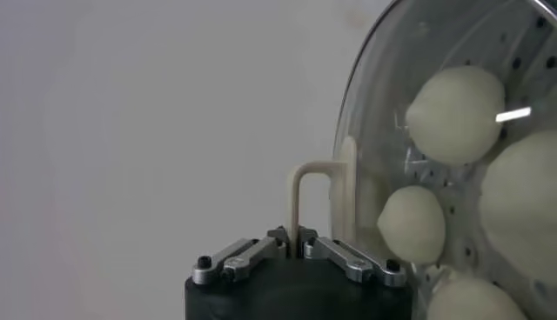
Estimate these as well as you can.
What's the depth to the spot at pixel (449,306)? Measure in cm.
It's about 18.7 cm away.
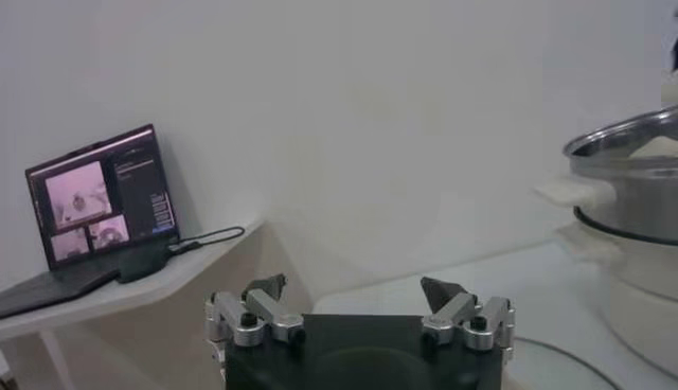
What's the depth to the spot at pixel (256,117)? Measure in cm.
It's about 74.0 cm away.
